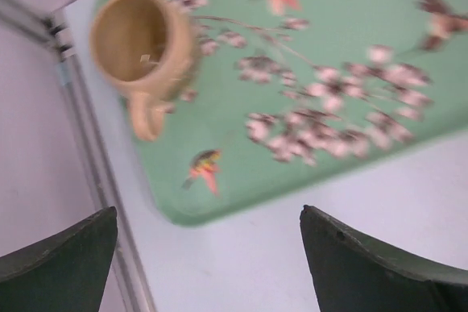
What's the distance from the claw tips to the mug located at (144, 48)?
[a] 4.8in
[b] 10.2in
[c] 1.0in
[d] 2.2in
[b] 10.2in

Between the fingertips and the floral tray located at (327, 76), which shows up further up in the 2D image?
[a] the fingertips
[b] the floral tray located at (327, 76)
[b] the floral tray located at (327, 76)

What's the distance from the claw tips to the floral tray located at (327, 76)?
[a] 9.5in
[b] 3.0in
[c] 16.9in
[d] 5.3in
[a] 9.5in

